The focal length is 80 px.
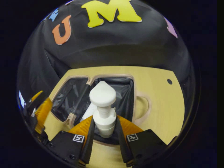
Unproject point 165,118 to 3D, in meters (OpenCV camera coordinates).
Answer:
(0.258, 0.171, 0.253)

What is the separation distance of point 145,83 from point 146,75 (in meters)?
0.08

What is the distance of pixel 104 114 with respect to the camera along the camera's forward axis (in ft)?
0.34

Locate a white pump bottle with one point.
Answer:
(103, 97)

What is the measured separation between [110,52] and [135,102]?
18.66 inches

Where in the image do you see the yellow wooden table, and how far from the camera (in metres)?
(160, 102), 0.319 metres

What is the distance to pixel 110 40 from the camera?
0.48 meters

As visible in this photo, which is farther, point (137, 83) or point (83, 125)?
point (137, 83)

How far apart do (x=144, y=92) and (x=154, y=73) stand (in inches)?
8.36

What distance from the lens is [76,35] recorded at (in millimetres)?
475

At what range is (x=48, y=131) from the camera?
242 millimetres

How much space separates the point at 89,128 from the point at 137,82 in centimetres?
40.9

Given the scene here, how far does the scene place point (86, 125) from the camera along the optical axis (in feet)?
0.31

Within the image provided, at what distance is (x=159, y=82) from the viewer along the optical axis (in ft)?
1.35

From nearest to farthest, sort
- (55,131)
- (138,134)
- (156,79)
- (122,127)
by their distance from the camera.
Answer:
(138,134), (122,127), (55,131), (156,79)

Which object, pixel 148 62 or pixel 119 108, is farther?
pixel 148 62

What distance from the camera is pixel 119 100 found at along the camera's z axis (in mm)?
354

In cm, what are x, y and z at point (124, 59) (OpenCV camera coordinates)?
(10.7, -22.9, 60.6)

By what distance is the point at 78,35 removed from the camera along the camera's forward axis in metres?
0.48
